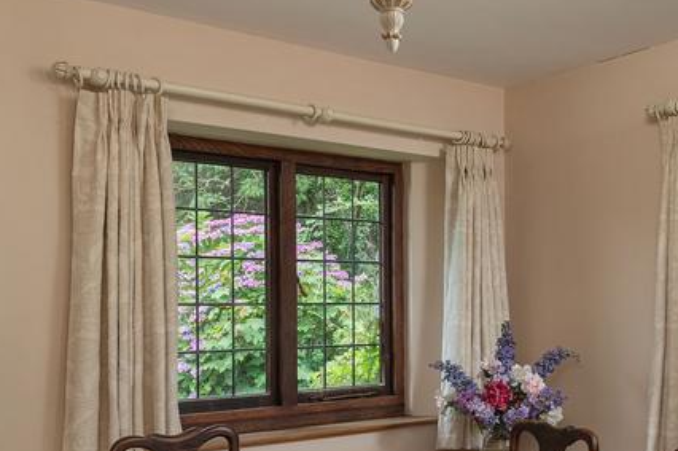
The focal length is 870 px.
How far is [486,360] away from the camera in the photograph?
3.76 m

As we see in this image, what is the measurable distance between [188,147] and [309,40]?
64 cm

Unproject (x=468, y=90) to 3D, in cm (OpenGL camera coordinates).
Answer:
(63, 64, -417)

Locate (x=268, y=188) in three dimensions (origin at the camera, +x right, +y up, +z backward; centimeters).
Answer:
(-27, 14, -385)

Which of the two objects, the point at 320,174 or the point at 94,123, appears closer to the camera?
the point at 94,123

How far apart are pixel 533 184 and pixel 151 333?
6.13 feet

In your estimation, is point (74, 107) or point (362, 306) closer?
point (74, 107)

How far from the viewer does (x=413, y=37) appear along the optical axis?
353 centimetres

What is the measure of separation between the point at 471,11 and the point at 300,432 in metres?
1.77

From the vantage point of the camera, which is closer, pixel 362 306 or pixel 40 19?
pixel 40 19

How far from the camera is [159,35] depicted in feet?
11.3

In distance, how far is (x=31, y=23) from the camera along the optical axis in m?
3.24

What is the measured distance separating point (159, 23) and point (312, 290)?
121 centimetres

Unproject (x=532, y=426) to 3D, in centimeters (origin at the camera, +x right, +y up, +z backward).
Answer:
(59, -61, -256)

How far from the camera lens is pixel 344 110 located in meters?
3.80

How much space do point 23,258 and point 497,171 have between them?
2004 millimetres

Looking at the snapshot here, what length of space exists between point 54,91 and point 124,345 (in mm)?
880

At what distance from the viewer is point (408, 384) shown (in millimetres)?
3989

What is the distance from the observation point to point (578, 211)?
150 inches

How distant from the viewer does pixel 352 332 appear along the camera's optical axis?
3.97 metres

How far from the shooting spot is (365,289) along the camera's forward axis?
13.2ft
